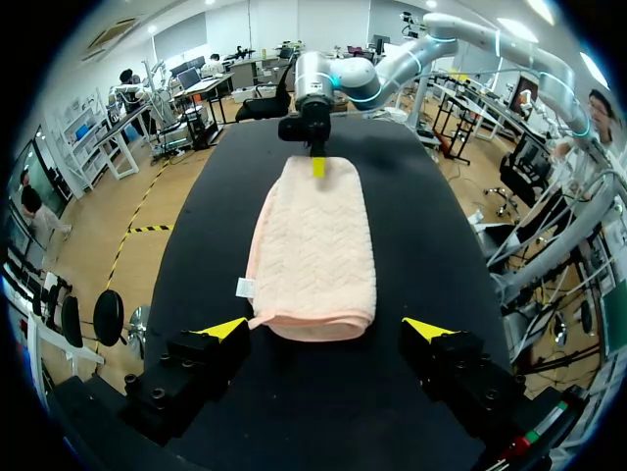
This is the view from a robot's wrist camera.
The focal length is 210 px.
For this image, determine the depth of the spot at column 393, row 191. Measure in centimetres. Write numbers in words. Forty-four centimetres.
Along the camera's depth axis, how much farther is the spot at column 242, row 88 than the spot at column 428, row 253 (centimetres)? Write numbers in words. Two hundred five centimetres.
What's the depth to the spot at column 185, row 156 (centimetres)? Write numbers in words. One hundred sixty-six centimetres.
